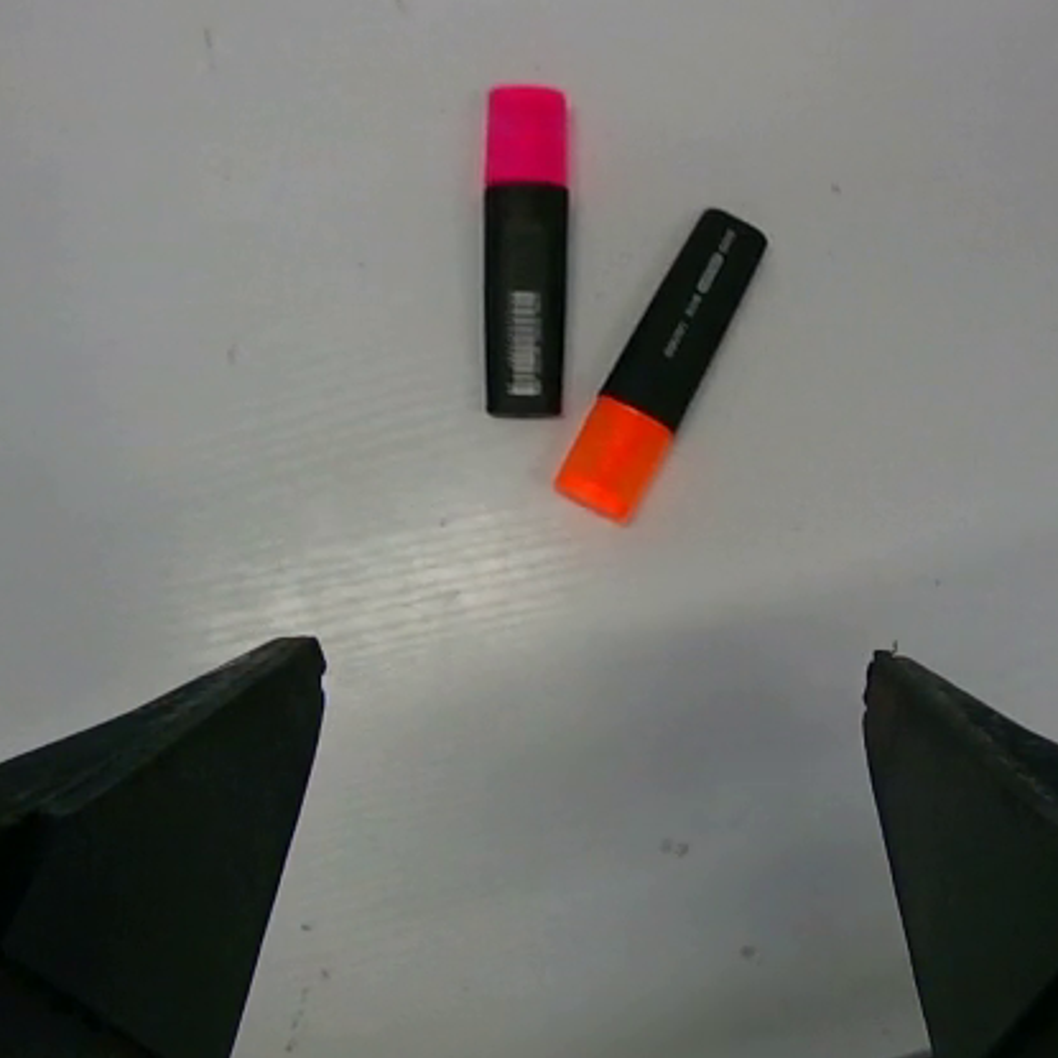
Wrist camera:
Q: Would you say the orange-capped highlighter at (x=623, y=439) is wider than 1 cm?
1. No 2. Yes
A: 2
